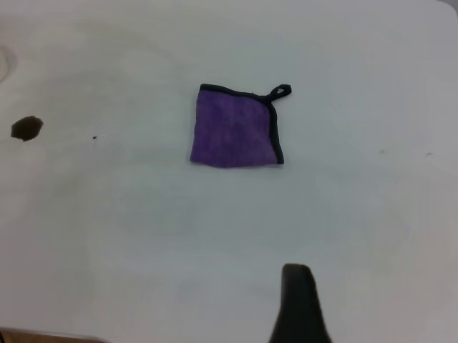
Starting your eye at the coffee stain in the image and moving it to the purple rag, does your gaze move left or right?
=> right
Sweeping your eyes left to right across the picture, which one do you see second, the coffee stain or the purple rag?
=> the purple rag
